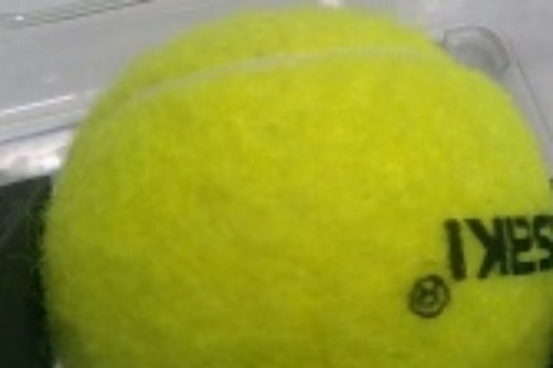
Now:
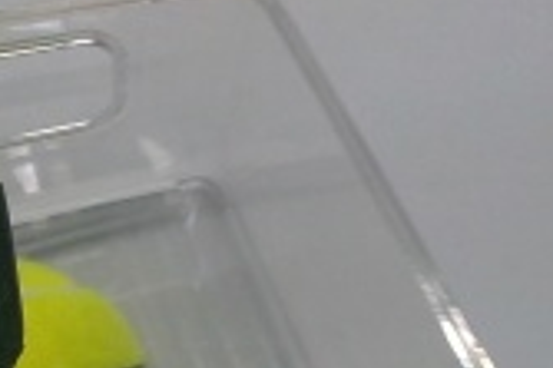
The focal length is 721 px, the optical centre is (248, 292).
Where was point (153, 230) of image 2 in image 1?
hidden
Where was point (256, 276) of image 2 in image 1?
[548, 161]
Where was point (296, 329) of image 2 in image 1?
out of view
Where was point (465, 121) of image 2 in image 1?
out of view
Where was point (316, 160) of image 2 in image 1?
out of view
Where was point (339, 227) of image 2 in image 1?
out of view
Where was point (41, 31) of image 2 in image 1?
out of view
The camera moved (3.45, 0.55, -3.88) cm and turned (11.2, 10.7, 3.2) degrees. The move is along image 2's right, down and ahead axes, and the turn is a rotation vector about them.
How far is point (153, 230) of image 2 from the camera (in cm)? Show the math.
Match in image 1: hidden, so can't triangulate
Estimated depth ≈ 22.3 cm
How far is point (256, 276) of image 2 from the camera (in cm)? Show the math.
Match in image 1: (548, 161)
Lens distortion: small
With the camera's turn undone = (548, 161) rotated by (-11.2, -10.7, -3.2) degrees = (393, 295)
Shift in x = 393 - 256 = 137 px
Pixels from centre = 393 - 248 = 145 px
Depth = (focal length · move right - pixels from centre · move ahead) / shift = (721 · 3.45 - 145 · (-3.88)) / 137 = (2487.45 - (-562.6)) / 137 = 3050.05 / 137 = 22.3 cm
